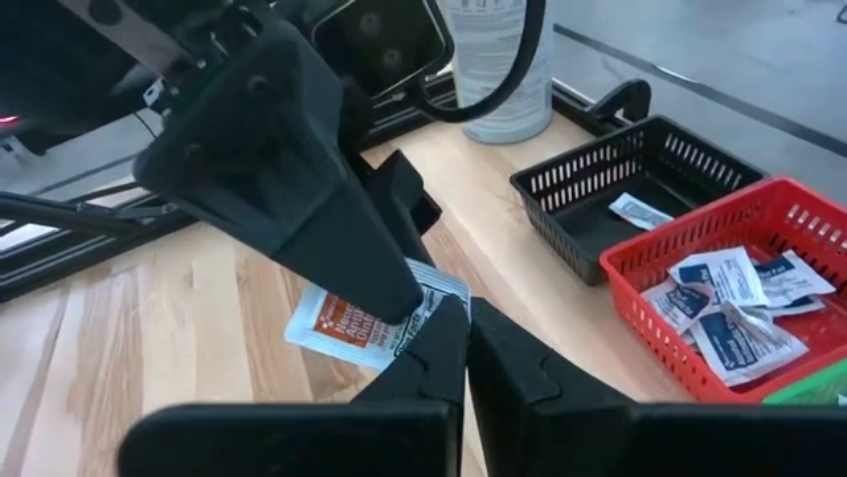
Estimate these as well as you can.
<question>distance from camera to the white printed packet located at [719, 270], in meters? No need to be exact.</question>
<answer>I'd say 0.30 meters.</answer>
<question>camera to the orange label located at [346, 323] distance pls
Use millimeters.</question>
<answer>Depth: 110 millimeters.</answer>
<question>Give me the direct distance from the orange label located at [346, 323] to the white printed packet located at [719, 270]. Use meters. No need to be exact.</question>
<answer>Best guess: 0.29 meters.</answer>
